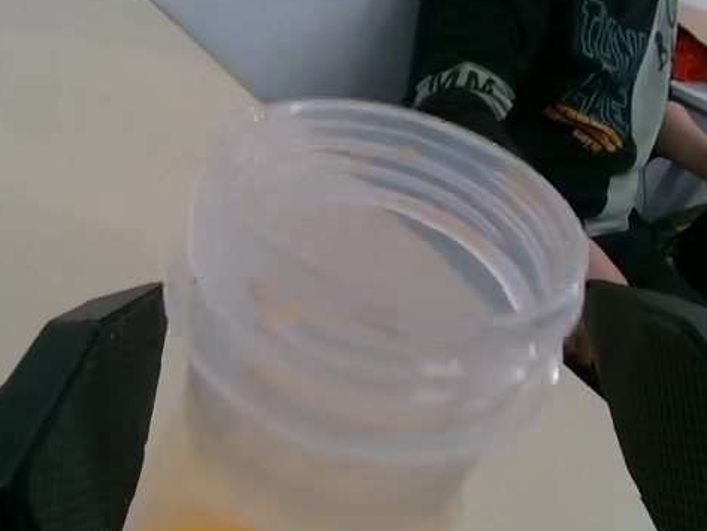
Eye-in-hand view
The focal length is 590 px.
Input: Which of the two, the dark sweatshirt located at <544, 57> or the surface at <148, 20>, is further from the camera?
Output: the dark sweatshirt located at <544, 57>
Input: Is the camera more than 0.6 metres away from the surface at <637, 0>?
Output: yes
Input: Which object lies further away from the lens, the surface at <640, 235> or the surface at <437, 3>?
Output: the surface at <640, 235>
Input: How far away does the surface at <622, 54> sit from the point where this was shot?
Output: 0.808 metres
